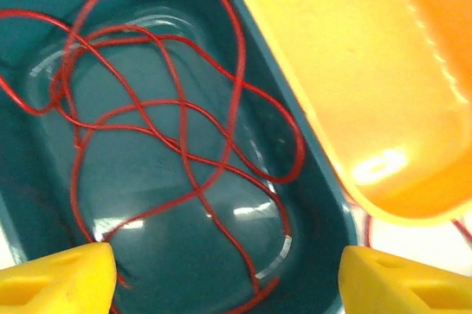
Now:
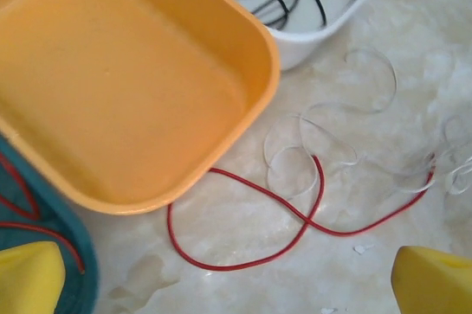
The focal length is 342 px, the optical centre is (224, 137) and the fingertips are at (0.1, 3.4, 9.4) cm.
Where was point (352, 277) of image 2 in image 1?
out of view
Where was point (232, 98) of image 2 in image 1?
[462, 125]
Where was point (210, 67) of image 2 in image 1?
[449, 82]
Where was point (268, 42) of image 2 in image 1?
out of view
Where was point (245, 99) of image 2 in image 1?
out of view
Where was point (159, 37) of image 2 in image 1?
[408, 32]
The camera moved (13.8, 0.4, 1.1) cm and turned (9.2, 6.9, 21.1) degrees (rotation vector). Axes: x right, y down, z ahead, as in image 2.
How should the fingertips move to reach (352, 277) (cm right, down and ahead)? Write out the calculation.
Same point in image 1: out of view, so can't triangulate
Depth ~ 24.4 cm
Right of the camera = (x - centre x) * depth / focal length = (352 - 224) * 24.4 / 342 = 9.1 cm
Down from the camera = (y - centre y) * depth / focal length = (277 - 137) * 24.4 / 342 = 10.0 cm
From the fingertips = (right, down, depth) - fingertips = (9.1, 10.0, 24.4) - (0.1, 3.4, 9.4) = (9.0, 6.6, 15.0) cm
Would closing now pinch that exact spot? no
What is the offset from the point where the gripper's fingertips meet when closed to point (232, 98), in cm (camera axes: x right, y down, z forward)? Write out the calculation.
Same point in image 1: (462, 125)
Lens distortion: small
With the camera's turn undone = (462, 125) rotated by (-9.2, -6.9, -21.1) degrees = (395, 107)
Shift in x = 395 - 232 = 163 px
Pixels from centre = 395 - 224 = 171 px
Depth = (focal length * move right - pixels from centre * move ahead) / shift = (342 * 13.8 - 171 * 1.1) / 163 = (4719.6 - 188.1) / 163 = 4531.5 / 163 = 27.8 cm
Right of the camera = (x - centre x) * depth / focal length = (232 - 224) * 27.8 / 342 = 0.7 cm
Down from the camera = (y - centre y) * depth / focal length = (98 - 137) * 27.8 / 342 = -3.2 cm
From the fingertips = (right, down, depth) - fingertips = (0.7, -3.2, 27.8) - (0.1, 3.4, 9.4) = (0.6, -6.6, 18.4) cm
Would closing now pinch that exact spot? no
